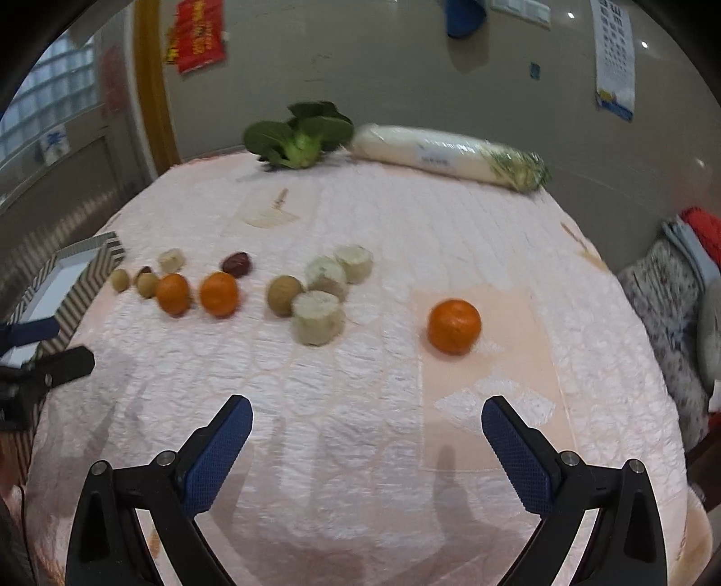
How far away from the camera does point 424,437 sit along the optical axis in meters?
0.138

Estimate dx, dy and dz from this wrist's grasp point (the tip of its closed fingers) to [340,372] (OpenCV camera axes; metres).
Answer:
(-0.014, -0.005, 0.036)

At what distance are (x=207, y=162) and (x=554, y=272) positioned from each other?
692 mm

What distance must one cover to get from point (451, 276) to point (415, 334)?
0.233 ft

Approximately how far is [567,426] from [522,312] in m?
0.096

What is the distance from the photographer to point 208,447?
0.071 m

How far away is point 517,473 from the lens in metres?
0.071

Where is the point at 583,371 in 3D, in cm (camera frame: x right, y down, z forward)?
(16.4, 3.8, 15.5)

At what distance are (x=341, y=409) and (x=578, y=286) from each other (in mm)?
248

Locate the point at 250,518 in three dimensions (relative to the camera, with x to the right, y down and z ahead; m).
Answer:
(-0.057, 0.101, 0.107)

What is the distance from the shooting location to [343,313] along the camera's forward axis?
19.5 cm

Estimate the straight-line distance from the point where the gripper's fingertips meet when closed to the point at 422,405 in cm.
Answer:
4.1

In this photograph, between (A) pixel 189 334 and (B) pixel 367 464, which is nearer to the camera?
(B) pixel 367 464

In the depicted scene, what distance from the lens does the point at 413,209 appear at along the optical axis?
11.73 inches

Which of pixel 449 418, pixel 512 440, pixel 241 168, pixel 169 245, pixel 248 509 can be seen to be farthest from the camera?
pixel 241 168

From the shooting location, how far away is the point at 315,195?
325 mm

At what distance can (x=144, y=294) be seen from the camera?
0.660 feet

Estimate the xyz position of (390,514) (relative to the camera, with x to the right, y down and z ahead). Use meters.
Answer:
(0.014, 0.095, 0.111)

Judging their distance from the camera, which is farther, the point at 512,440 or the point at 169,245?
the point at 169,245

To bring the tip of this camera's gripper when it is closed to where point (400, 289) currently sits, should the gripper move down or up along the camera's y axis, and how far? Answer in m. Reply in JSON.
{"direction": "up", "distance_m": 0.060}

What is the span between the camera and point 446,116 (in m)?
0.545

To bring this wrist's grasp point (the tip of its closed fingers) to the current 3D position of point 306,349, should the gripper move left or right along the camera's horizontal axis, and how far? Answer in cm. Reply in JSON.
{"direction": "left", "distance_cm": 3.7}

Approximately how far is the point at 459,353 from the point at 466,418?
4.5 cm

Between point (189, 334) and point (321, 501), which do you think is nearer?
point (321, 501)

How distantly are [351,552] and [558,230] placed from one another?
1.284ft

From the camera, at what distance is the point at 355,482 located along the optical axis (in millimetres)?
123

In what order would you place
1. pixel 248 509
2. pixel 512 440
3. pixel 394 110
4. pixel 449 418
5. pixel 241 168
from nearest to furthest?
pixel 512 440 → pixel 248 509 → pixel 449 418 → pixel 241 168 → pixel 394 110
